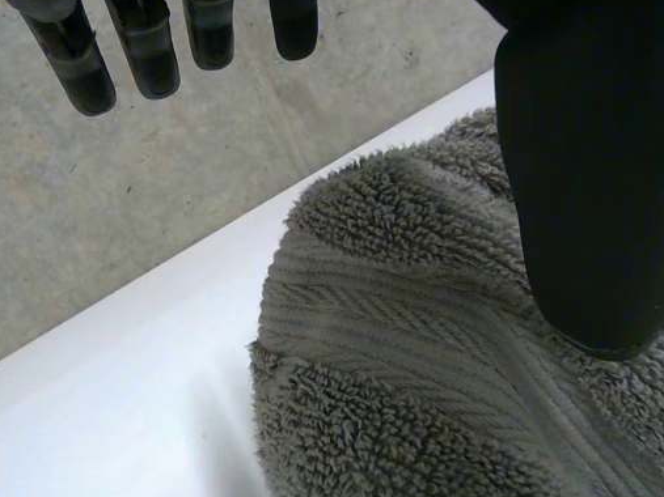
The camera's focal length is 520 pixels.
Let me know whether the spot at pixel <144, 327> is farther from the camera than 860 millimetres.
no

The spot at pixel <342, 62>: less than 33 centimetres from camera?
no

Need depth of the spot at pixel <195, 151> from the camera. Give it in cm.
approx. 62.7 centimetres

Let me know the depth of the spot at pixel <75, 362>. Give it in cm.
approx. 50.4 centimetres

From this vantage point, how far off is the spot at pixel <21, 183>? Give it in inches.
approx. 21.9 inches

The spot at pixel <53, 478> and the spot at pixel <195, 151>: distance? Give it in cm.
approx. 39.2 centimetres

